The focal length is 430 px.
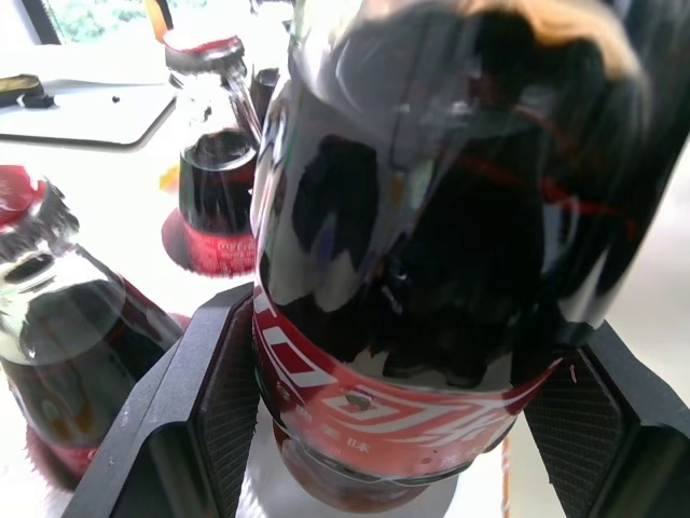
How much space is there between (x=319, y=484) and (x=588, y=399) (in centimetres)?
5.3

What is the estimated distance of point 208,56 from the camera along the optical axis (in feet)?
0.464

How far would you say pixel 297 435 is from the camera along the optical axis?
7.4 centimetres

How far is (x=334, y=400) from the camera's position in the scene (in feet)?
0.205

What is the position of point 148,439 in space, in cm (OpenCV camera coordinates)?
(-2.7, 2.4, 5.7)

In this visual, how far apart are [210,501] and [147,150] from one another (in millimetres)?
400

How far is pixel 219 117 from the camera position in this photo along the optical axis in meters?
0.159

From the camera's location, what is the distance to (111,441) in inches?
2.28

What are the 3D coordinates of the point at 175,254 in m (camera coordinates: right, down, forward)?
(-0.075, -0.003, 0.185)

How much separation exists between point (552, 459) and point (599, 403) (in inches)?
0.72

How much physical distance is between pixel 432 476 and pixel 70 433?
0.105 m

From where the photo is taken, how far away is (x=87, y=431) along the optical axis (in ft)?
0.394

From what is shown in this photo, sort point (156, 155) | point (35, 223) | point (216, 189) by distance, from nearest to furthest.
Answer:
point (35, 223) < point (216, 189) < point (156, 155)

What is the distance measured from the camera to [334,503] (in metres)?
0.091

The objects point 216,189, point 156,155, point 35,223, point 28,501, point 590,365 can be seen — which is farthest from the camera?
point 156,155

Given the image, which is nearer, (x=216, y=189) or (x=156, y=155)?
(x=216, y=189)

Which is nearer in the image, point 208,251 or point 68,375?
point 68,375

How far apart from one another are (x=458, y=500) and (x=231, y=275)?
0.123 m

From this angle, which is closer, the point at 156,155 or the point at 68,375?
the point at 68,375

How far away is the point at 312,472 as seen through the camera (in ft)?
0.270

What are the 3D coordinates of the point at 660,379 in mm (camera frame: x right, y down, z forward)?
(48, 18, 64)

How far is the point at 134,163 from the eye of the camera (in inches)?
15.18

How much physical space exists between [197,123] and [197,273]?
0.064 m
